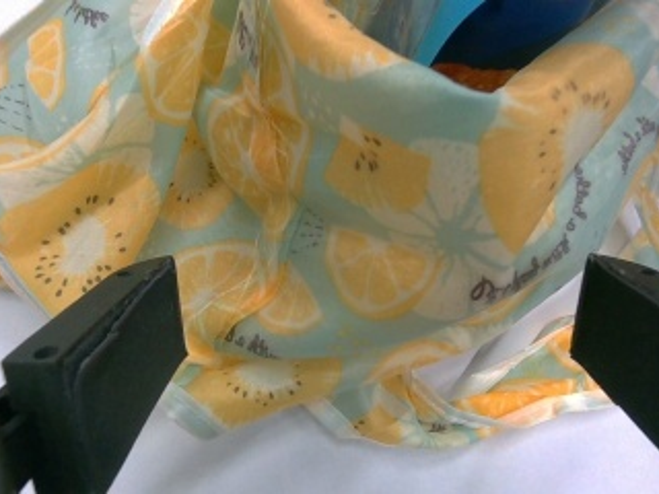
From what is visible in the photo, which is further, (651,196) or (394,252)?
(651,196)

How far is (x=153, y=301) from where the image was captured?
3.33 inches

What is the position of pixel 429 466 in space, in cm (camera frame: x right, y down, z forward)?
(3.8, 8.3, 16.9)

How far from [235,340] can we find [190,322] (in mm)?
19

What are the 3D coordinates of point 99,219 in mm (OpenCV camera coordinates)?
(-65, -8, 127)

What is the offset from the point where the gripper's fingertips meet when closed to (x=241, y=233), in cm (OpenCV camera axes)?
(-4.2, -1.2, 4.5)

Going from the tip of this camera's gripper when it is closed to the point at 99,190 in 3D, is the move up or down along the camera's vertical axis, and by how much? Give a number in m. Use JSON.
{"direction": "up", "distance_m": 0.023}

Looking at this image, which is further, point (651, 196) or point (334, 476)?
point (651, 196)

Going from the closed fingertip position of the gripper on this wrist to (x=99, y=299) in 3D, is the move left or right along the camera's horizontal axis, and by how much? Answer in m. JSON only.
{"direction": "left", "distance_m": 0.050}

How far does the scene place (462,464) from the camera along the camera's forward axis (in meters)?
0.17

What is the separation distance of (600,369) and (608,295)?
1.3 centimetres

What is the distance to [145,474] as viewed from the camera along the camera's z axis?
0.14 m

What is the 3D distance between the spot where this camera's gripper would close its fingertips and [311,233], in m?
0.02

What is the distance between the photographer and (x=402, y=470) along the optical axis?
166 millimetres

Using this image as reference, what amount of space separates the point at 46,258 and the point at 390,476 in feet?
0.44

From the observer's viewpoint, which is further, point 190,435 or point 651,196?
point 651,196

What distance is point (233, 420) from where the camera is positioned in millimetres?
138

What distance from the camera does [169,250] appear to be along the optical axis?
15.6cm

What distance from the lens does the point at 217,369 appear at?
14.0 centimetres

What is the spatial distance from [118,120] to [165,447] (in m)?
0.10

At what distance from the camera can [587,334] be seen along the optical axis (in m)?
0.08

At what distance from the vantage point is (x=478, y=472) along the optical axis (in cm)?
17.3

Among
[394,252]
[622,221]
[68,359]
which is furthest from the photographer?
[622,221]

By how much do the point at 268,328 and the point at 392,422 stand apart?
6.5 cm

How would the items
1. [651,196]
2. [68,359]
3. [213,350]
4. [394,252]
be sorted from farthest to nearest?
[651,196] → [213,350] → [394,252] → [68,359]

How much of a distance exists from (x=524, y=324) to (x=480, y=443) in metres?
0.06

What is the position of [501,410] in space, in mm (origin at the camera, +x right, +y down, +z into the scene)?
(67, 63, 171)
